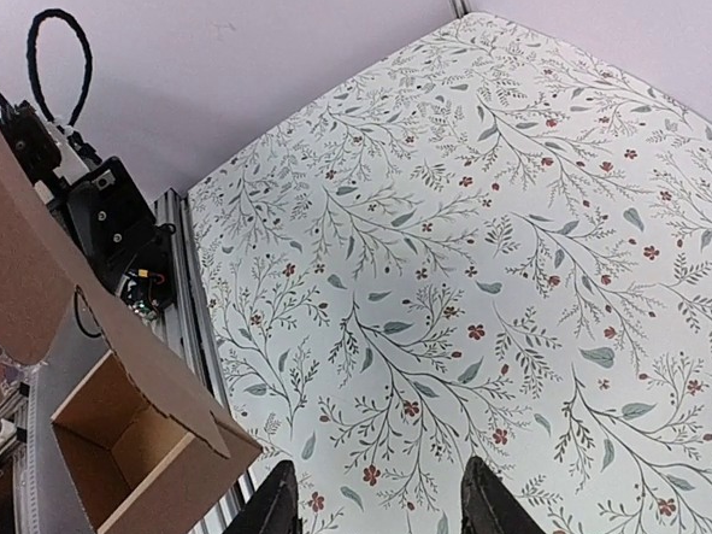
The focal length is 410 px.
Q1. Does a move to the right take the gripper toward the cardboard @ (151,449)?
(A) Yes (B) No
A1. (B)

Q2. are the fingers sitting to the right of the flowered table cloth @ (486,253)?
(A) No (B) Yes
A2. (A)

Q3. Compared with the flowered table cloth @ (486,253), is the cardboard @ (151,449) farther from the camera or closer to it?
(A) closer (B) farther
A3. (A)

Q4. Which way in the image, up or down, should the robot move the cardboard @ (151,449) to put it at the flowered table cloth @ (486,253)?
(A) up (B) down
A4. (A)

